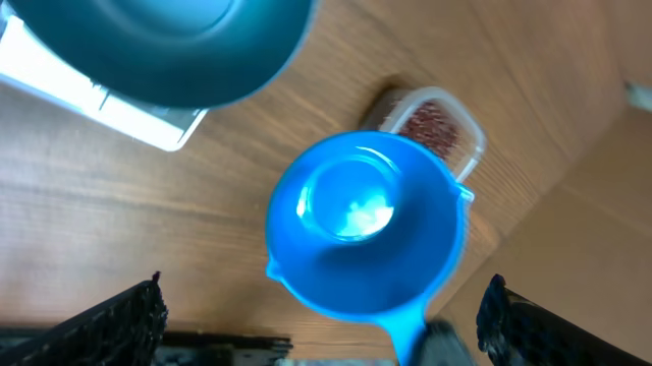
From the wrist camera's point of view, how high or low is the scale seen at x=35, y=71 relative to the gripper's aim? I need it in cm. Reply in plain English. Shift 4.0 cm up to line up.
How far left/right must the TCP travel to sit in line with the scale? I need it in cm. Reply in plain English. Maybe 21.3 cm to the left.
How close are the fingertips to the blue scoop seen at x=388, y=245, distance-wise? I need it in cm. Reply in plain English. Distance is 8.7 cm.
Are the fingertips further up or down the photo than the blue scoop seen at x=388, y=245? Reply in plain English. The fingertips are further down in the photo.
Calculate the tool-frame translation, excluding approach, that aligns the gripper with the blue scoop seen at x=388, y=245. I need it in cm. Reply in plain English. Go 3.3 cm to the right and 3.5 cm down.
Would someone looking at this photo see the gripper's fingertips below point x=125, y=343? No.
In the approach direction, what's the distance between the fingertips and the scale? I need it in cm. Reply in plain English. Around 18.0 cm to go.
